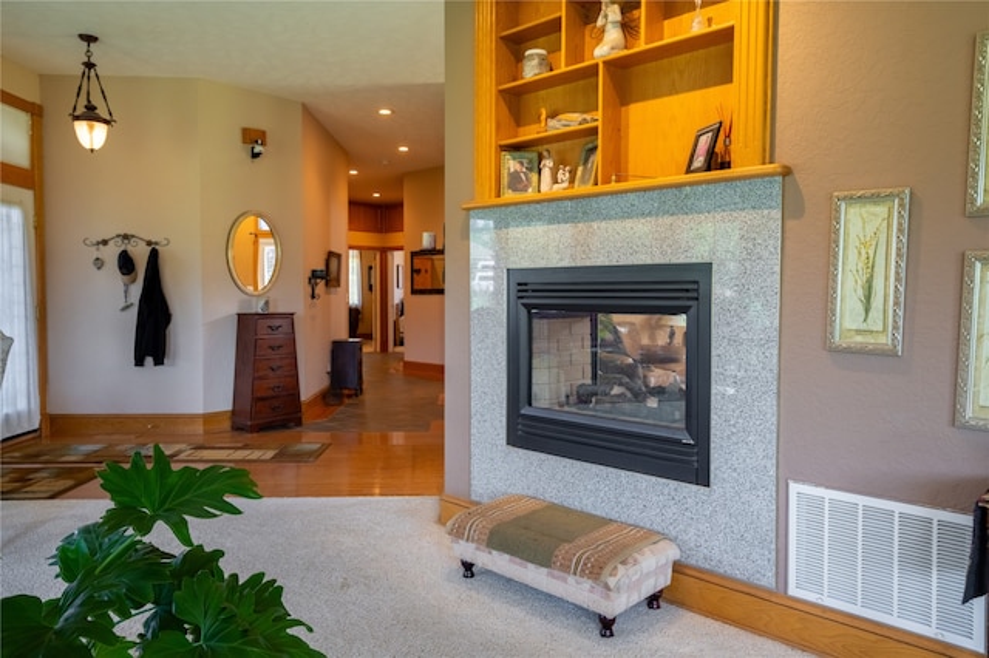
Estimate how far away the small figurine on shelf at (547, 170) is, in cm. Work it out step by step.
Edge pixels: (547, 149), (547, 192)
True size ≈ 20.0 cm
Apparent size = 192 − 149 = 43 px
Focal length ≈ 640 px
Depth = focal length × true size ÷ apparent size = 640 × 20.0 ÷ 43 = 297.7 cm
